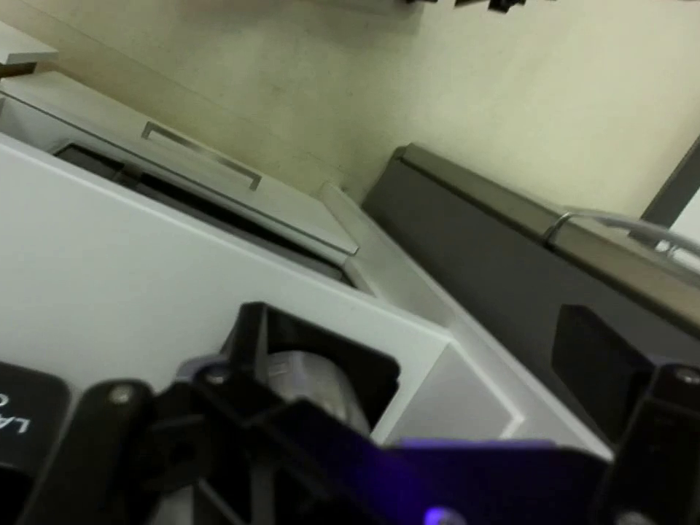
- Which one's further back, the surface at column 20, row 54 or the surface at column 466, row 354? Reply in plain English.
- The farther one is the surface at column 20, row 54.
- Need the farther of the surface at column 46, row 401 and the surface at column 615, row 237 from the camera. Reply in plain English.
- the surface at column 615, row 237
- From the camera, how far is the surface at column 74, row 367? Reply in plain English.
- The depth is 22.4 inches.
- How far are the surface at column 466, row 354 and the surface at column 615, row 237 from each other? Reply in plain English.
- Somewhere around 14.3 inches.
